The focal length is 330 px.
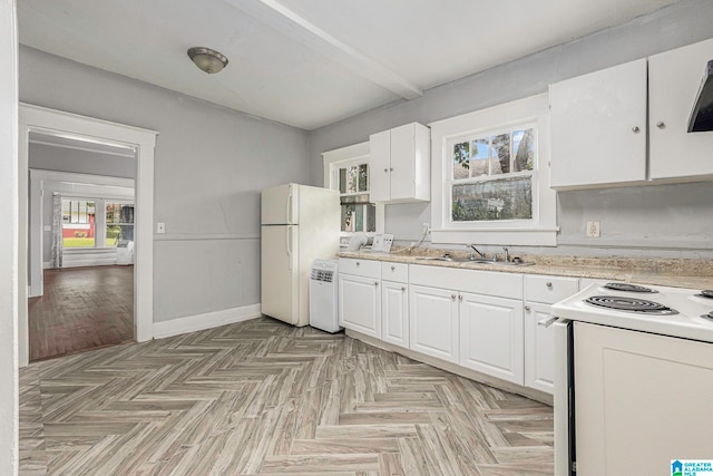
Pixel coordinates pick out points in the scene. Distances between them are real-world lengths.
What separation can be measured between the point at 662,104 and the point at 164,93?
411cm

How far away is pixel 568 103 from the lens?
2.21 m

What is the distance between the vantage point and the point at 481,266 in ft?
7.71

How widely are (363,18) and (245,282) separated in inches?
123

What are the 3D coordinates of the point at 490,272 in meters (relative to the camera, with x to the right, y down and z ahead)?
(0.95, 0.24, 2.30)

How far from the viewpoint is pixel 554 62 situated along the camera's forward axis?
8.45ft

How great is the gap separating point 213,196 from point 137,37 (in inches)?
65.2

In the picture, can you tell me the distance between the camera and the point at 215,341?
3.27 m

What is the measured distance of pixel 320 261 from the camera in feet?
12.1

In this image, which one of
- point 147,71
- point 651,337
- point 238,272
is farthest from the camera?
point 238,272

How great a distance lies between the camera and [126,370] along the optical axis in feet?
8.50

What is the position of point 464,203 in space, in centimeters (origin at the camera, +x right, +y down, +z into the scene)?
(105, -34, 318)

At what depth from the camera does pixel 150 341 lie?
323cm

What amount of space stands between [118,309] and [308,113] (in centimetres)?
365

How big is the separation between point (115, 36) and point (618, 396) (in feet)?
12.1

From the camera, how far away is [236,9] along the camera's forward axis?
86.6 inches

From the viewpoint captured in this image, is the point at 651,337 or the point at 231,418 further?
the point at 231,418

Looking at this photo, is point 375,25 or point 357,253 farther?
point 357,253

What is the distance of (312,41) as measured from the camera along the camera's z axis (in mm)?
2473

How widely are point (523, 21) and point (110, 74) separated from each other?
3547 mm

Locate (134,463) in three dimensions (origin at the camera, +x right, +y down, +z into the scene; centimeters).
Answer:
(-107, 109, 158)

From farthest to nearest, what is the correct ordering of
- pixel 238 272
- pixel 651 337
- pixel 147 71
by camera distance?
pixel 238 272
pixel 147 71
pixel 651 337

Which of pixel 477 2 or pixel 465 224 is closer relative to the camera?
pixel 477 2
